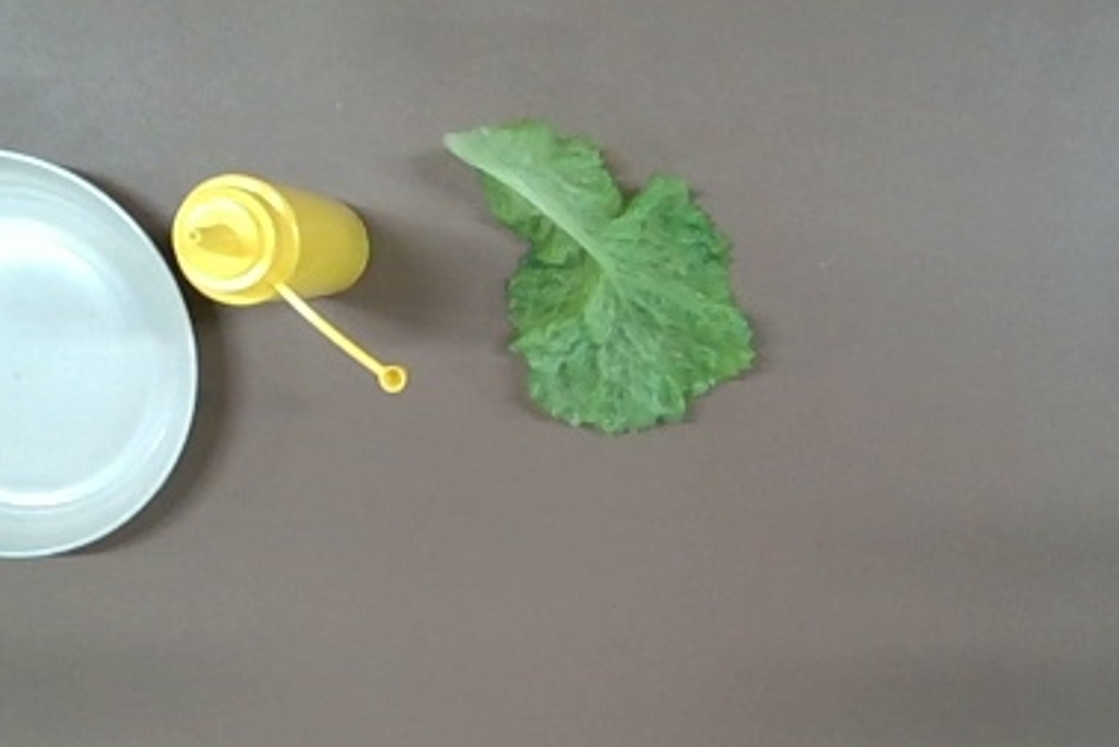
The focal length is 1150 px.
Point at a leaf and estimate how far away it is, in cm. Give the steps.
Position in the image: (627, 323)
Edges: (570, 137), (660, 425)
Size in pixels = √((660 - 570)² + (425 - 137)²) = 302 px
True size ≈ 14.3 cm
Distance from the camera = focal length · true size / size in pixels = 1150 · 14.3 / 302 = 54.5 cm
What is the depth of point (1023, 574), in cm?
58.5
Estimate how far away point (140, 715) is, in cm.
61.2
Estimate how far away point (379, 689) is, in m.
0.606
